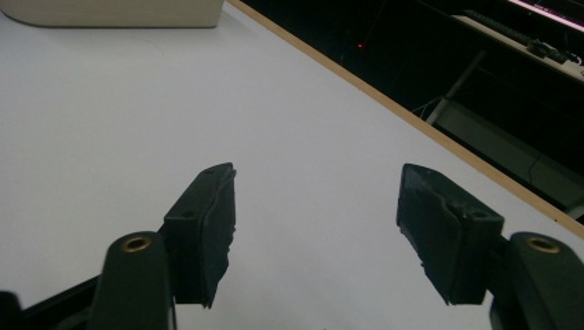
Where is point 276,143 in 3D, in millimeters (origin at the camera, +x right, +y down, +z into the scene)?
(-14, -20, 283)

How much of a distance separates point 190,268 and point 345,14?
168.4 cm

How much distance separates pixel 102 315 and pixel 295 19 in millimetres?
1674

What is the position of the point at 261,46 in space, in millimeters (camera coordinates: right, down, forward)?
(-46, -180, 452)

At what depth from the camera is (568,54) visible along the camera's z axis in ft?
3.826

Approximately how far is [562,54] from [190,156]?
148.5cm

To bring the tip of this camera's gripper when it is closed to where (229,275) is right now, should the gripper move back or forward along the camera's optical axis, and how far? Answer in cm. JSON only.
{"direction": "forward", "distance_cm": 6.1}

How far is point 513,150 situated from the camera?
4.926 feet

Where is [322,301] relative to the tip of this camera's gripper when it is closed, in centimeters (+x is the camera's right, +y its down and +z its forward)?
(1.0, 7.7, 6.9)

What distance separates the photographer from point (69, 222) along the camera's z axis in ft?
0.541

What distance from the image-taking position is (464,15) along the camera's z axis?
48.68 inches

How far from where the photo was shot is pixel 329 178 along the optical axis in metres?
0.272

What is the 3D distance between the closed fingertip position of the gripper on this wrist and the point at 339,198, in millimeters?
148

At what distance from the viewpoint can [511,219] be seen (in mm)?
326

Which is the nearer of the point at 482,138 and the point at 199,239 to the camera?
the point at 199,239

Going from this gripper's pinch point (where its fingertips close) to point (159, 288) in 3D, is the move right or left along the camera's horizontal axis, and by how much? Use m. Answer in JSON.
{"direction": "left", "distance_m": 0.032}

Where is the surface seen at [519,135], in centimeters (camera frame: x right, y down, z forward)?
(113.4, -14.7, 147.3)

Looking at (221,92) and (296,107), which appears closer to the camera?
(221,92)

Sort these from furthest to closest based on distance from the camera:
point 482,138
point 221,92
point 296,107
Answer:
point 482,138 → point 296,107 → point 221,92

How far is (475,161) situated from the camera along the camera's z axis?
0.449m

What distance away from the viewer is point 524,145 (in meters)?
1.462

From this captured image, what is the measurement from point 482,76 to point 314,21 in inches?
34.55

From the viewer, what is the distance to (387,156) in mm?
337

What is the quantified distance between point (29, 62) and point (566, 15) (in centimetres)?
168.5

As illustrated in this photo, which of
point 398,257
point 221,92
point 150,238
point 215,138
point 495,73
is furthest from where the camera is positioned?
point 495,73

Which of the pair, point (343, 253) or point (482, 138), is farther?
point (482, 138)

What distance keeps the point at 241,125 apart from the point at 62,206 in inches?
6.12
